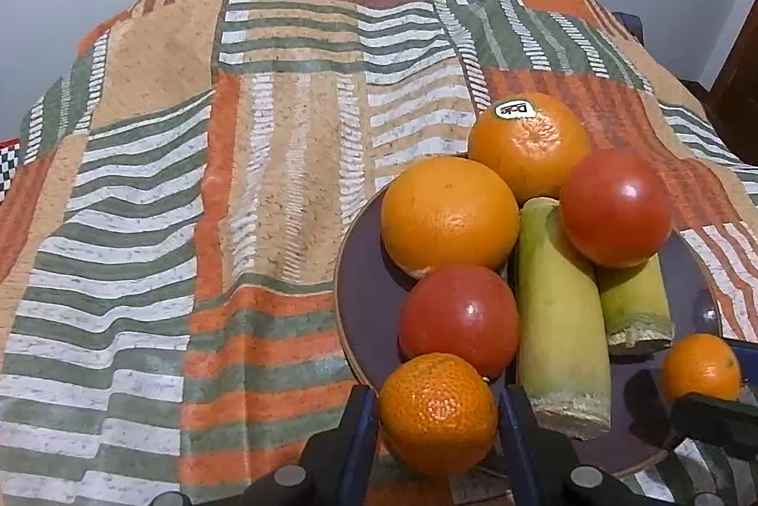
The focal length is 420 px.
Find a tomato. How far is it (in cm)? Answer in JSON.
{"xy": [460, 311], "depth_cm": 14.5}
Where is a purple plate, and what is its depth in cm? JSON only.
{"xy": [369, 286], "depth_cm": 18.4}
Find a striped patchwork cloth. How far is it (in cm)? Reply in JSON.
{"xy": [132, 335], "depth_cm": 16.4}
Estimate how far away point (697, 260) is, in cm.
20.7
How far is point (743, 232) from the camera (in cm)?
24.5
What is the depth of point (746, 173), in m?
0.290
